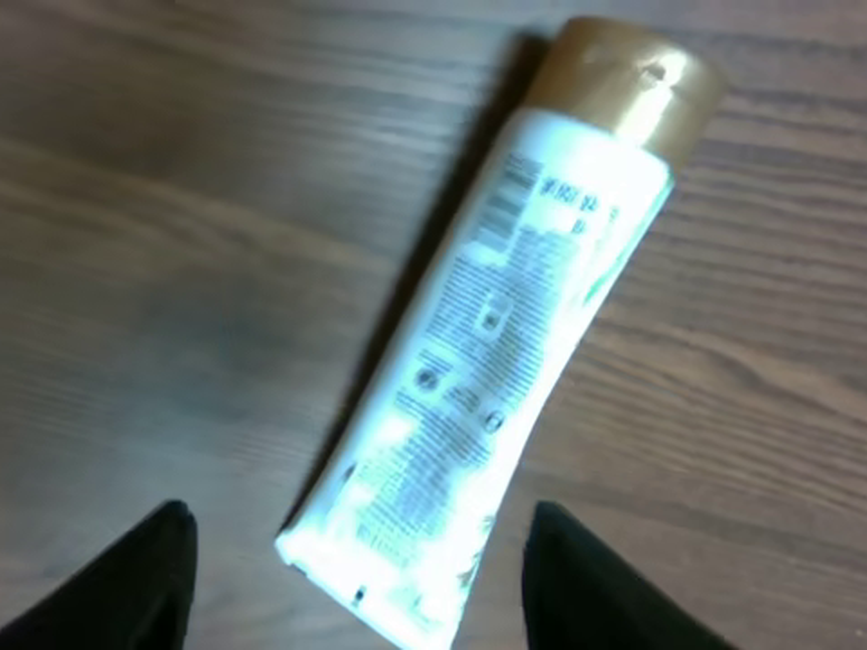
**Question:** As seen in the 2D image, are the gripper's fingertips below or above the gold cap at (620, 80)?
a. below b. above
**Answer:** a. below

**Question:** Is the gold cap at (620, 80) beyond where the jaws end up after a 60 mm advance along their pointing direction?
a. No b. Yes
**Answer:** b. Yes

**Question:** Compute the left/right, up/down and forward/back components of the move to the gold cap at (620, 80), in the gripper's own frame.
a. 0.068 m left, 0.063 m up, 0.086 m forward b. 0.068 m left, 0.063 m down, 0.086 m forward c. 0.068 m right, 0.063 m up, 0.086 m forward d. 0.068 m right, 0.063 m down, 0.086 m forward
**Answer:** c. 0.068 m right, 0.063 m up, 0.086 m forward

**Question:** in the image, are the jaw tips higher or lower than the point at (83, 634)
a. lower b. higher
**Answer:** b. higher

